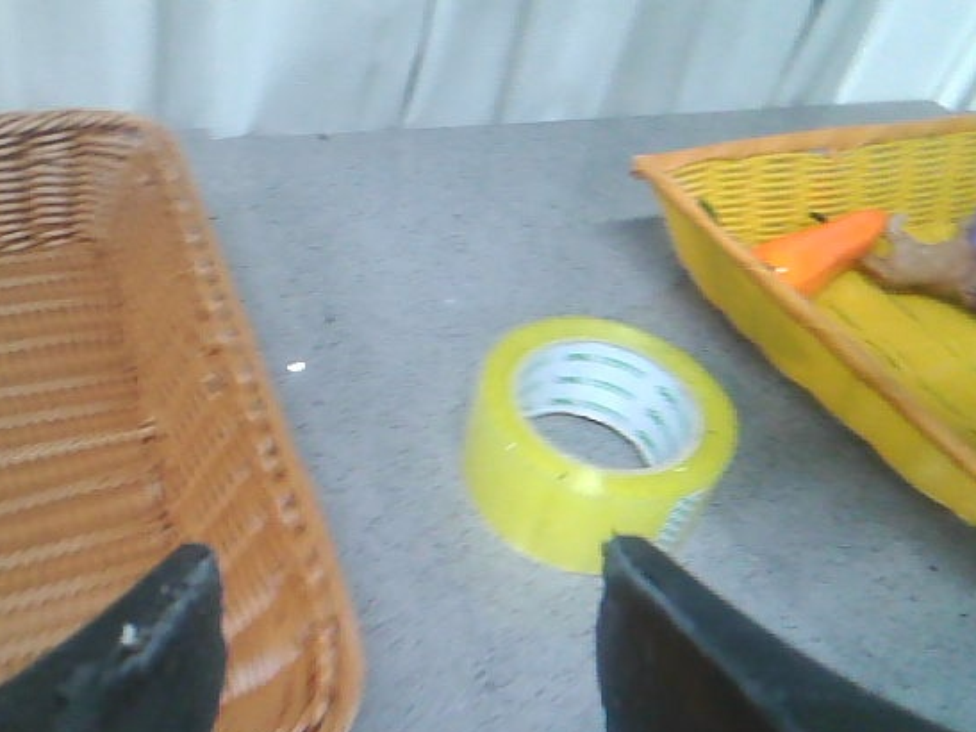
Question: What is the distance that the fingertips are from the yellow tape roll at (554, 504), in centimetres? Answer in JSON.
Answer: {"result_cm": 24.0}

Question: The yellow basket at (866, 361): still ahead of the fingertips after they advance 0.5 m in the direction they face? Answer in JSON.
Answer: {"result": false}

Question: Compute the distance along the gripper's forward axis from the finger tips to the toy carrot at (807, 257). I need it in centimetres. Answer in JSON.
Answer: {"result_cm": 37.6}

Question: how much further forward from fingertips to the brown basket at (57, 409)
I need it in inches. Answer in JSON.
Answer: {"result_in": 9.6}

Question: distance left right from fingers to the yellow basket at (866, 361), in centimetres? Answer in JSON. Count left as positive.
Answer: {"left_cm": -20.7}

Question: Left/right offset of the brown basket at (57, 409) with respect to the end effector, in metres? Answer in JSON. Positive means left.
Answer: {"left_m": 0.141}

